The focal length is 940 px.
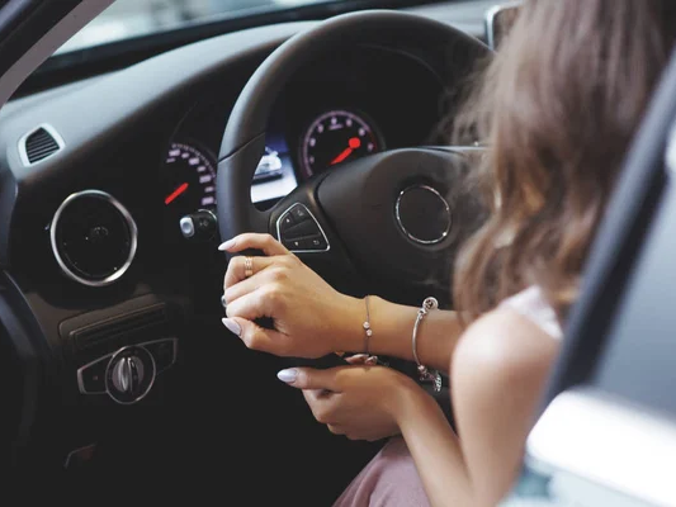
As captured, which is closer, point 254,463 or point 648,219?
point 648,219

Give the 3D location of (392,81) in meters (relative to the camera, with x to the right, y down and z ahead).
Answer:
(0.10, -0.31, 1.68)

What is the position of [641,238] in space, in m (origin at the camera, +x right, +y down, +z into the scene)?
(0.14, -0.01, 0.44)

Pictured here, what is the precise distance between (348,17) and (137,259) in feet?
1.66

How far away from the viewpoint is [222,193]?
1.21 meters

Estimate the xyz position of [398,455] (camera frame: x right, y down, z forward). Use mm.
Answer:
(79, 261, 1213)

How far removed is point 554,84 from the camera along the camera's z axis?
25.1 inches

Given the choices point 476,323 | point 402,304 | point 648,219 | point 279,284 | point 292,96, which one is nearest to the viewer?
point 648,219

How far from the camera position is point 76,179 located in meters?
1.42

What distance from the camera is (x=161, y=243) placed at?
1522 millimetres

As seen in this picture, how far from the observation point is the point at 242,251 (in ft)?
3.84

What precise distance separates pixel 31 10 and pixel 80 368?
0.57 meters

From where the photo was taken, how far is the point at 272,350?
112cm

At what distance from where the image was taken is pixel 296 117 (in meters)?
1.64

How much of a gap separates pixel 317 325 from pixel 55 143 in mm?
565

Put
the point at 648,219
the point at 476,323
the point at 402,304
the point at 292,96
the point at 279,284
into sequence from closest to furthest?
the point at 648,219 → the point at 476,323 → the point at 279,284 → the point at 402,304 → the point at 292,96

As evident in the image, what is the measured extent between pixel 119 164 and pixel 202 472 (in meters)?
0.60

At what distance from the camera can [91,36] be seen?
185 centimetres

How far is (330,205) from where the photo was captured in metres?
1.35

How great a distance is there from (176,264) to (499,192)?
85cm

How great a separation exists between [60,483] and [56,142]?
1.91 ft

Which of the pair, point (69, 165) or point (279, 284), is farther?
point (69, 165)
